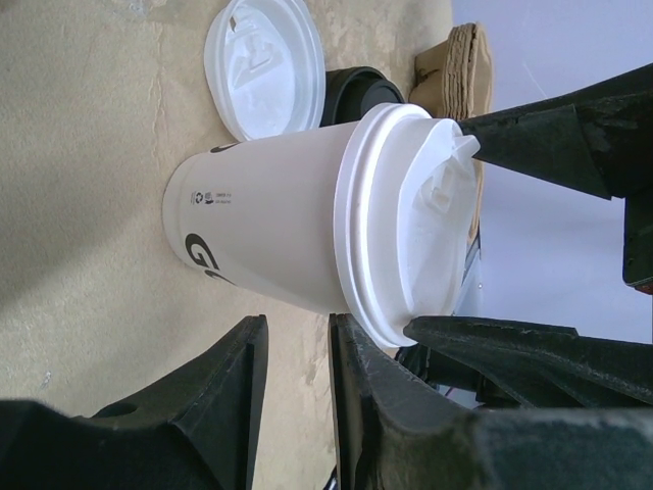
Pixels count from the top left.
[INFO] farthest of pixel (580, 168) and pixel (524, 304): Pixel (524, 304).
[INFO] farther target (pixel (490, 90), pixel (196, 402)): Pixel (490, 90).
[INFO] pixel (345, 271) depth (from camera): 5.4 inches.
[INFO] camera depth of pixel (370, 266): 5.4 inches.
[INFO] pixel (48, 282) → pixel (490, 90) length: 18.7 inches.
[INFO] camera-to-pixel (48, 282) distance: 6.3 inches.
